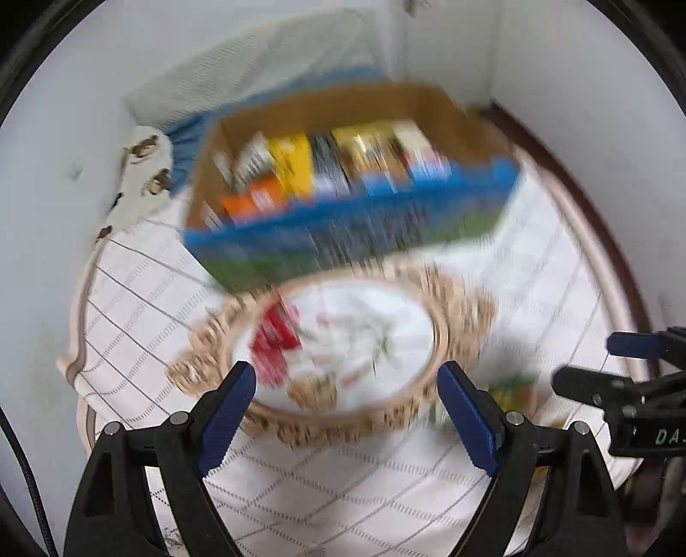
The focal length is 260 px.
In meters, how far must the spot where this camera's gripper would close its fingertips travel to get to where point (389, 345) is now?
0.101

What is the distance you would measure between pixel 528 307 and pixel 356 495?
9.63 inches

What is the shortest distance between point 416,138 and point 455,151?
53mm

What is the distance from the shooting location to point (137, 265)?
0.832 feet

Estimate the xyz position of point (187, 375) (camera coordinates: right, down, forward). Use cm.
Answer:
(-15.8, 8.5, 21.9)

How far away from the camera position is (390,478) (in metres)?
0.190

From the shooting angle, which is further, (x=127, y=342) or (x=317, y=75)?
(x=317, y=75)

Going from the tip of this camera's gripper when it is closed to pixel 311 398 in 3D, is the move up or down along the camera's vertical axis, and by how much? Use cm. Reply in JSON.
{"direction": "down", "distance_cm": 6.0}

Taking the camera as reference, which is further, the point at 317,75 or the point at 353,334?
the point at 317,75

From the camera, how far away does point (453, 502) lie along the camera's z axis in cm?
17.2

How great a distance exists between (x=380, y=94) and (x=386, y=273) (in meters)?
0.242

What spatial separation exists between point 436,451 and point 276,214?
23.2cm

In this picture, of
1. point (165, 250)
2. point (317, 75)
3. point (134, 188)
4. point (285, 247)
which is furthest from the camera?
point (317, 75)

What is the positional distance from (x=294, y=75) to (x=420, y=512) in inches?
60.98

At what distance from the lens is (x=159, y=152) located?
816 mm

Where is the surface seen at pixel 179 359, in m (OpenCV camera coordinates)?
(-0.169, 0.070, 0.223)

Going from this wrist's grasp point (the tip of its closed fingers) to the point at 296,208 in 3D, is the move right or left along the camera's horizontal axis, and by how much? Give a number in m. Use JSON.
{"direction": "left", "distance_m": 0.032}

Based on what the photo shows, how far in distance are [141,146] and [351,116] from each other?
1.106 meters

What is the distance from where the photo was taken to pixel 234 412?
0.270 ft

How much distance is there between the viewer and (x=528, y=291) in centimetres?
22.8

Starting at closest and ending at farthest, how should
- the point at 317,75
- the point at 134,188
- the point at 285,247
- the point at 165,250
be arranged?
1. the point at 285,247
2. the point at 165,250
3. the point at 134,188
4. the point at 317,75

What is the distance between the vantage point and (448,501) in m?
0.174

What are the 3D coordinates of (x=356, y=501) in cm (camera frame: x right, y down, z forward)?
(0.9, 19.1, 18.3)

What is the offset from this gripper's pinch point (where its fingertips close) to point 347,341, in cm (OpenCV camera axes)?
(0.1, 1.0, 9.8)

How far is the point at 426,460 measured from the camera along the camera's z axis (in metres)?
0.192

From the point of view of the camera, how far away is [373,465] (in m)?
0.195

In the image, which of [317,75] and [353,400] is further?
[317,75]
